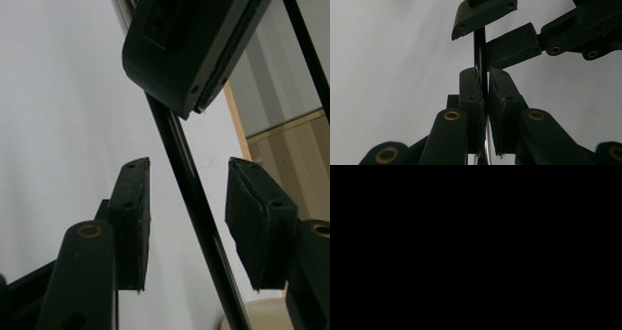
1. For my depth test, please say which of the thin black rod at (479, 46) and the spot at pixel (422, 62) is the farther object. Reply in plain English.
Of the pair the thin black rod at (479, 46) and the spot at pixel (422, 62), the one farther out is the spot at pixel (422, 62).
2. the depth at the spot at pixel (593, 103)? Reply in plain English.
The spot at pixel (593, 103) lies at roughly 203 mm from the camera.
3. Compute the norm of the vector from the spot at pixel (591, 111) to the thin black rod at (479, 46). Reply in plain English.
The distance of the spot at pixel (591, 111) from the thin black rod at (479, 46) is about 159 mm.
